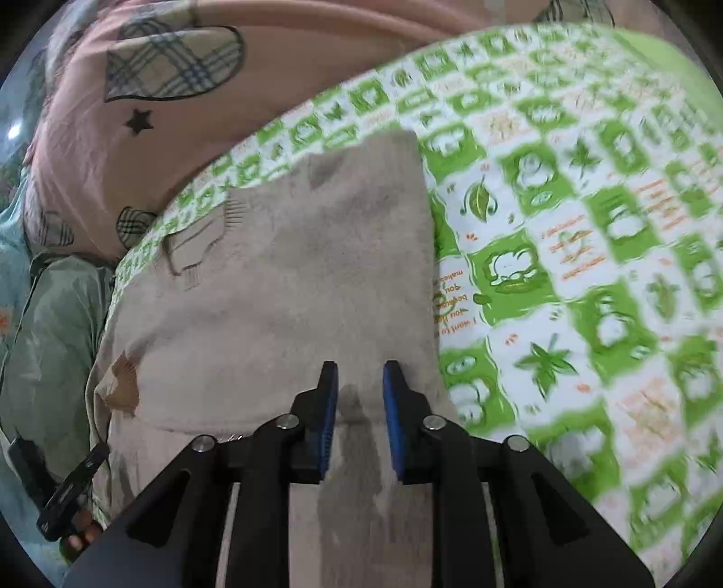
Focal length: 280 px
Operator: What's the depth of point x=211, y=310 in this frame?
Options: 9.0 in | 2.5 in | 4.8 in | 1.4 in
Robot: 9.0 in
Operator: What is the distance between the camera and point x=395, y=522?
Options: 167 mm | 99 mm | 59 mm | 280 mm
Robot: 99 mm
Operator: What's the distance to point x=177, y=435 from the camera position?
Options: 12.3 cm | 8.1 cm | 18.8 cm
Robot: 18.8 cm
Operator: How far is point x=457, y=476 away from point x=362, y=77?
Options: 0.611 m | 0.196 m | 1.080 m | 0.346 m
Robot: 0.346 m
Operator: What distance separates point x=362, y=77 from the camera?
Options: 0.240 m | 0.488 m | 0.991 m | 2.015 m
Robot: 0.240 m
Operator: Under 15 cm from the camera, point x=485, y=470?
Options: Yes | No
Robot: Yes
